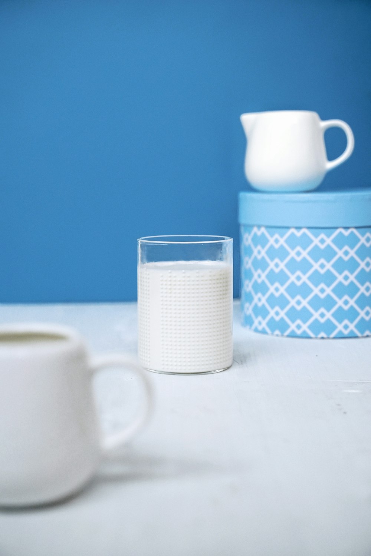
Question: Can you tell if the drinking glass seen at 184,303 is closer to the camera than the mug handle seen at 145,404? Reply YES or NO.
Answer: NO

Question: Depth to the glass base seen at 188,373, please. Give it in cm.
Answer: 71.2

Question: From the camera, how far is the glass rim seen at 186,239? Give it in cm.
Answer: 82.3

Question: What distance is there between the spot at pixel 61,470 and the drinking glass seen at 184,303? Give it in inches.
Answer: 8.5

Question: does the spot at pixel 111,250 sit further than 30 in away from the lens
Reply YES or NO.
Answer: YES

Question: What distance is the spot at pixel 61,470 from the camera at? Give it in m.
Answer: 0.512

